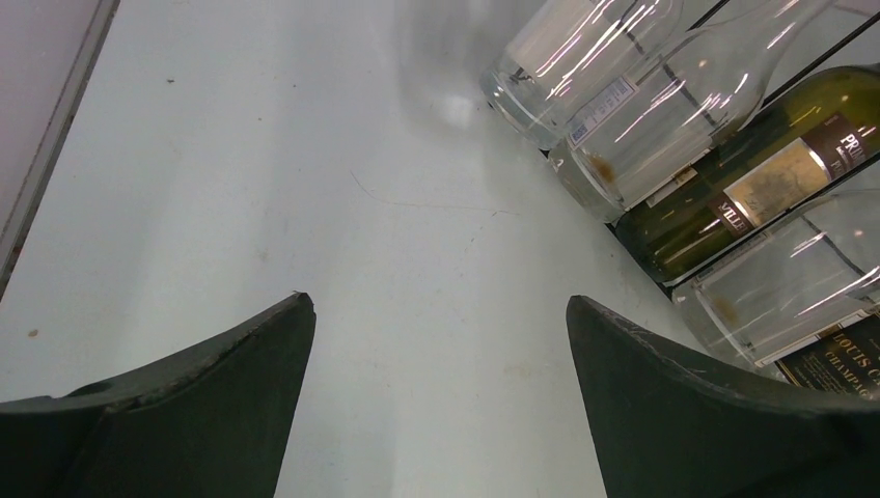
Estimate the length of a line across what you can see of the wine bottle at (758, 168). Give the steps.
Real size: about 6.9 cm
Opposite edges: (736, 133), (785, 209)
Size in the image = sqrt((785 - 736)^2 + (209 - 133)^2) = 90 px
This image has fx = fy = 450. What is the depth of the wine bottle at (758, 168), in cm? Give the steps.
Depth = focal length * real size / size in the image = 450 * 6.9 / 90 = 34.5 cm
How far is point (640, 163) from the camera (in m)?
0.370
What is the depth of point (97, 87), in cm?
37.8
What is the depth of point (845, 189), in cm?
33.6
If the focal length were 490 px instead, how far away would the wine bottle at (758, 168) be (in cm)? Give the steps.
Depth = focal length * real size / size in the image = 490 * 6.9 / 90 = 37.6 cm
